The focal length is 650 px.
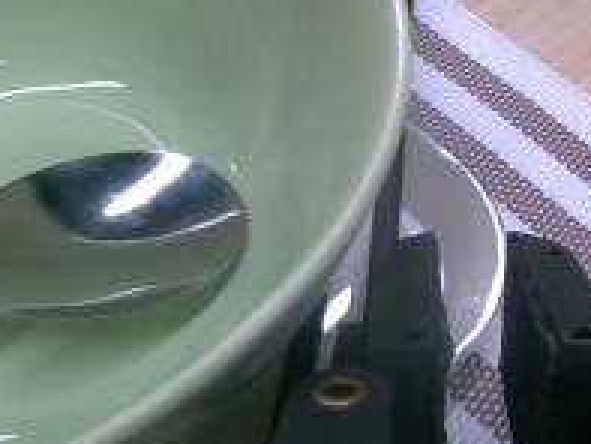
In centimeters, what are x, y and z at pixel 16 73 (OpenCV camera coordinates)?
(-5.5, -3.0, 14.4)

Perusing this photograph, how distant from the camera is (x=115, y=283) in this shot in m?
0.114

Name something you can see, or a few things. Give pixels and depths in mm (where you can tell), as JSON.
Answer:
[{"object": "thin black chopstick", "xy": [388, 202]}, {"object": "white saucer", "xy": [469, 211]}, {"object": "metal spoon", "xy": [73, 217], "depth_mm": 117}]

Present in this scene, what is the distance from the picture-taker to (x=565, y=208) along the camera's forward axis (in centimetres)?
15.3

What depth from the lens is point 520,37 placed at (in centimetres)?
18.5

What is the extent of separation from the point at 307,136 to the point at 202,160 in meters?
0.034

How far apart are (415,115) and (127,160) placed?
7.4 centimetres

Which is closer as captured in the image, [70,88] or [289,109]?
[289,109]

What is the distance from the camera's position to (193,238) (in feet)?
0.401

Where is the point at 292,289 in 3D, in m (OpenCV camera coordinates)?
(0.000, 0.006, 0.055)

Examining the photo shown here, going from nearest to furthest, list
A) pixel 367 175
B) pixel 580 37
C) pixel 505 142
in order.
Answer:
pixel 367 175 → pixel 505 142 → pixel 580 37

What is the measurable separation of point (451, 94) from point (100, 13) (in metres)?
0.086

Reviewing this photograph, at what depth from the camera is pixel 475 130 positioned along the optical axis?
0.165 m

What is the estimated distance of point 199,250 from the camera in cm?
12.2

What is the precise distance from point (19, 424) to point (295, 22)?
3.31 inches

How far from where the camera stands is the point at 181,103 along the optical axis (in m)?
0.144

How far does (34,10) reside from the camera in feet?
0.456

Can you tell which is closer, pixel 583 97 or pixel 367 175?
pixel 367 175
